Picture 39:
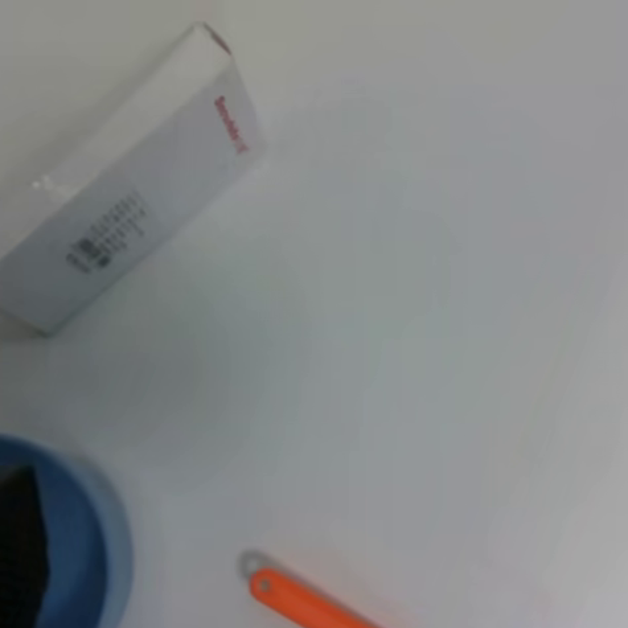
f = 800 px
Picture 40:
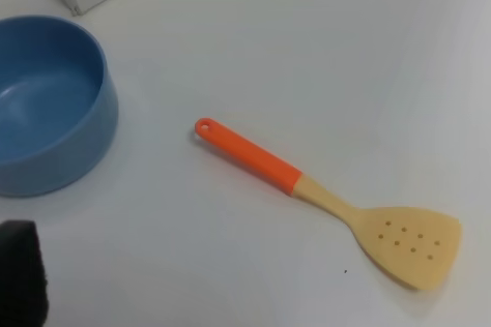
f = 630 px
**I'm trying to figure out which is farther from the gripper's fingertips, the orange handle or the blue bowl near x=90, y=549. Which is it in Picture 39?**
blue bowl

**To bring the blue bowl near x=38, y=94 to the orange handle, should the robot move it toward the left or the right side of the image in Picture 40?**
right

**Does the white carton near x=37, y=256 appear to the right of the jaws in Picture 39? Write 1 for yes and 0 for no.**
0

